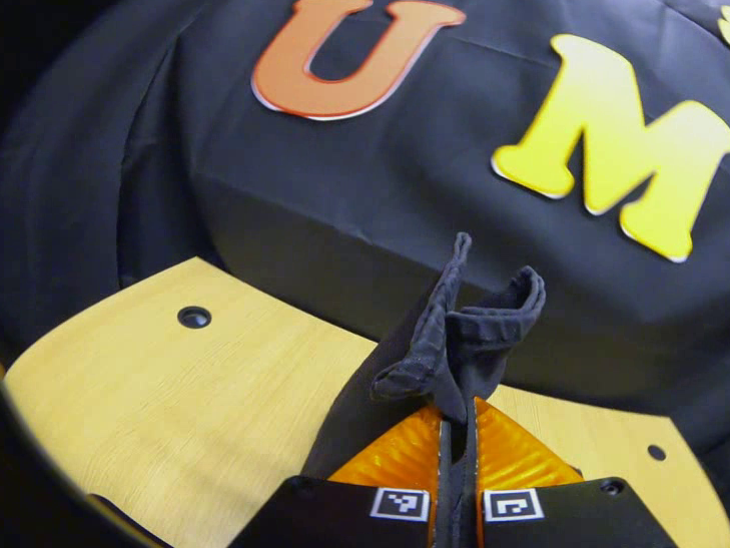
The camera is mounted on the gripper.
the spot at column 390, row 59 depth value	343 mm.
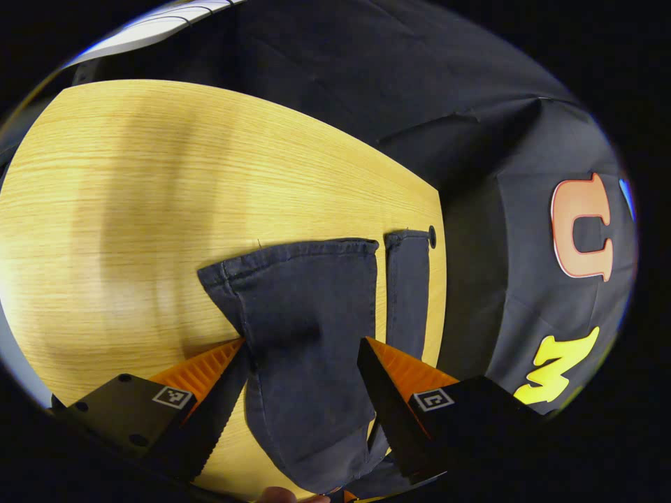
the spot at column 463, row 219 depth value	548 mm.
